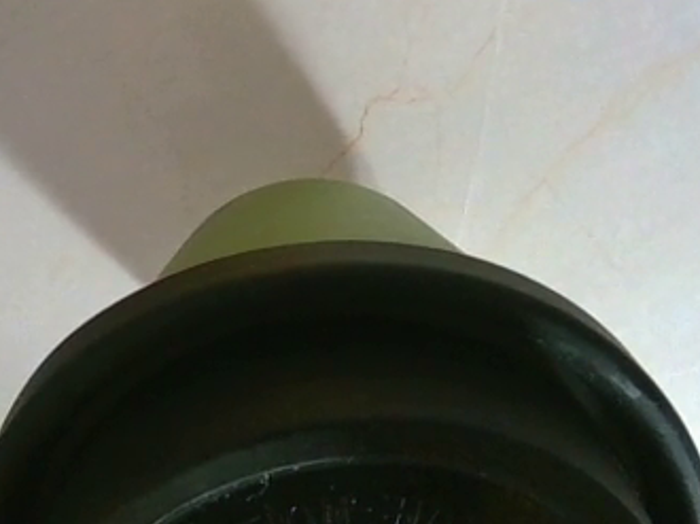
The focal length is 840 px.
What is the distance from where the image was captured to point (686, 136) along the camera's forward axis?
0.659ft

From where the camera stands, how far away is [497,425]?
74mm

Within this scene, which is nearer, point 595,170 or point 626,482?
point 626,482

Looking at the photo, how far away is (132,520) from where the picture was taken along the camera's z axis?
72 mm

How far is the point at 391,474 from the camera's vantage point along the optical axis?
7.5cm

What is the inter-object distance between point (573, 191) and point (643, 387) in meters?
0.121

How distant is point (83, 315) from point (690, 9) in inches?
6.25

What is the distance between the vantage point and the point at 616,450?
0.295 ft

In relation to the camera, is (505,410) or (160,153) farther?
(160,153)

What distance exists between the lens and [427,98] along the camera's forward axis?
195 mm

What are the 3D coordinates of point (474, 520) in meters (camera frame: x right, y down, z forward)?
(0.012, 0.024, 0.077)

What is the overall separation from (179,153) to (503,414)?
136 mm

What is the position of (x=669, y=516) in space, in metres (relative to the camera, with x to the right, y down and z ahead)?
(0.037, 0.029, 0.093)

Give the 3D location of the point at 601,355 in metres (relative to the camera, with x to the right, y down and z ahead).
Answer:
(0.026, 0.010, 0.086)

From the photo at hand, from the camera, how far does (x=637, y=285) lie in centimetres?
21.0

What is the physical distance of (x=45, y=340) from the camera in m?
0.205

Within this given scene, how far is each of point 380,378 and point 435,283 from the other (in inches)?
0.49

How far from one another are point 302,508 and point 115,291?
0.457ft

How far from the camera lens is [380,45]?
0.627ft

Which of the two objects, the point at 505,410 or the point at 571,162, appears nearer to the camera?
the point at 505,410

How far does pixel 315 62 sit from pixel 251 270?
0.118m
